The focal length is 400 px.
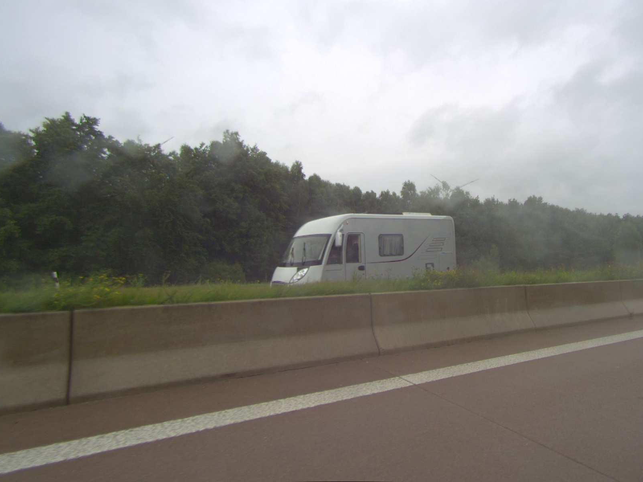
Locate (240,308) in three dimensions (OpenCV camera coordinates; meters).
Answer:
(-0.94, 0.76, 4.72)

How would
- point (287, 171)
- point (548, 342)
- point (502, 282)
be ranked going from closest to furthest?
1. point (548, 342)
2. point (502, 282)
3. point (287, 171)

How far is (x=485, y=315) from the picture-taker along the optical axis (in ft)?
21.6

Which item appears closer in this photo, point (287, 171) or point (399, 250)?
point (399, 250)

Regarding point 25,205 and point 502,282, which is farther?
point 25,205

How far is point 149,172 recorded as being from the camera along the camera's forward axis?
135 feet

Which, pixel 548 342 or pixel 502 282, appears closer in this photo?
pixel 548 342

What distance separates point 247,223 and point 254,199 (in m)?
3.26

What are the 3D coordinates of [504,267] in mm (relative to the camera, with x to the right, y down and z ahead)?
(3631, 508, 7626)

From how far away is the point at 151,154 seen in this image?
4391 centimetres

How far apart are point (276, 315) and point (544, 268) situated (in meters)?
7.52

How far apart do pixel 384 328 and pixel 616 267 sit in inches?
310

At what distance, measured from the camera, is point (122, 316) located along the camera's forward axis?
4124mm

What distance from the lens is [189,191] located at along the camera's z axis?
43.9 metres

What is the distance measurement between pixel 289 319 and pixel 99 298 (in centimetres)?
205

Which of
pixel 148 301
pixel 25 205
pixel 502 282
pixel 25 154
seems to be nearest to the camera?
pixel 148 301

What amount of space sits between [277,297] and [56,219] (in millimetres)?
41718

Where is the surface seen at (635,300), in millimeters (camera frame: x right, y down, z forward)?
(7538, 1367, 9021)

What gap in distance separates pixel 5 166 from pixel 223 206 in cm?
2082

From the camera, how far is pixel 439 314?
6.21m

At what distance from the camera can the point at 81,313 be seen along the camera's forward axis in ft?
13.2

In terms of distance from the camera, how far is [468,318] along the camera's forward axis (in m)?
6.40

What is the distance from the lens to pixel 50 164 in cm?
3832
